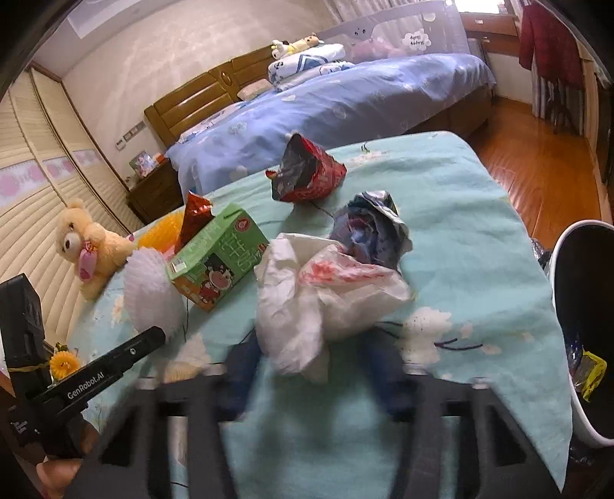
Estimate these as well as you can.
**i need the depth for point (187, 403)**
6.0 cm

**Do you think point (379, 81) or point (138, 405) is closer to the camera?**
point (138, 405)

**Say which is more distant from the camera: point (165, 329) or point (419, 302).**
point (165, 329)

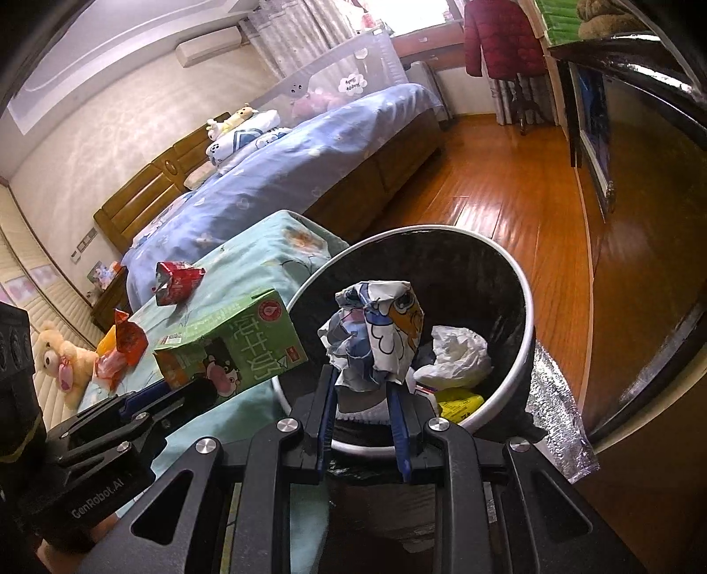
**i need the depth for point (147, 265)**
51.5 cm

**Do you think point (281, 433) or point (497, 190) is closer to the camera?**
point (281, 433)

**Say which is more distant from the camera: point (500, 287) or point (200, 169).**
point (200, 169)

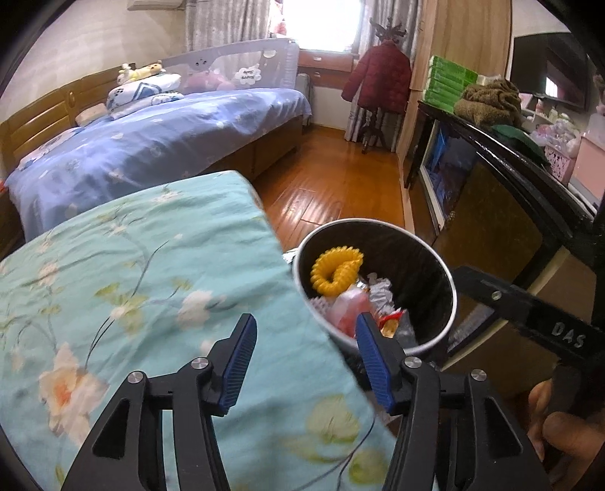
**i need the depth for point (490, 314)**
37.7 cm

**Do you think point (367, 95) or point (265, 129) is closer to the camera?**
point (265, 129)

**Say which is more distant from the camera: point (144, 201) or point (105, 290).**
point (144, 201)

